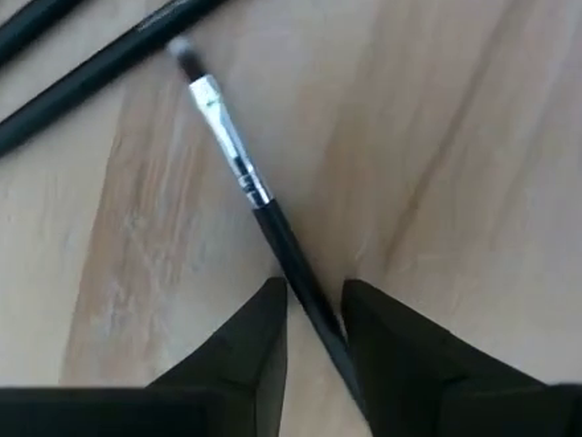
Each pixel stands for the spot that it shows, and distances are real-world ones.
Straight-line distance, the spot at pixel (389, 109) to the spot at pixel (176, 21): 4.6 cm.
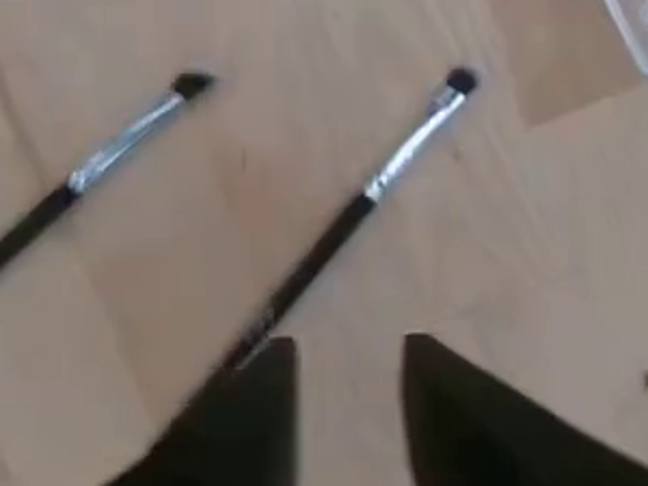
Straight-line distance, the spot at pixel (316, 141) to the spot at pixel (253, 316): 5.5 cm.
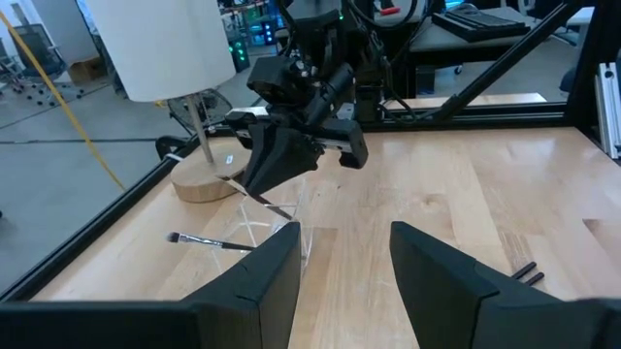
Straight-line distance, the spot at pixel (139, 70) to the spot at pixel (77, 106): 549.4 cm.
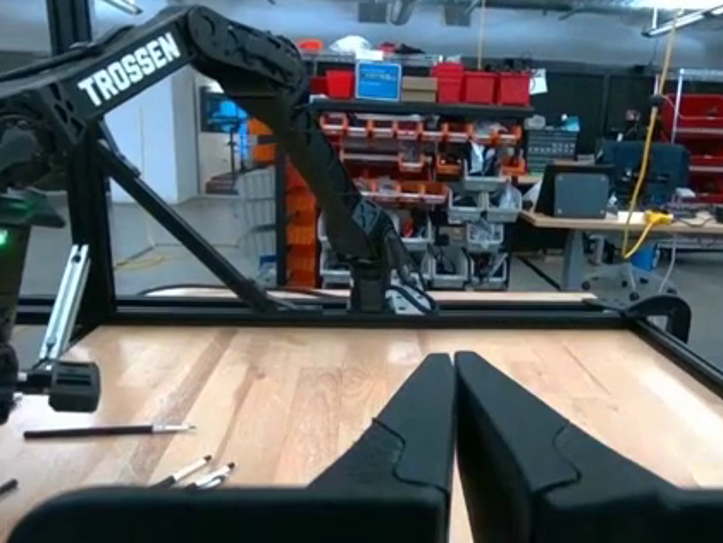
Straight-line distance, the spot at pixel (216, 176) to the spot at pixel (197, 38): 464.4 cm.
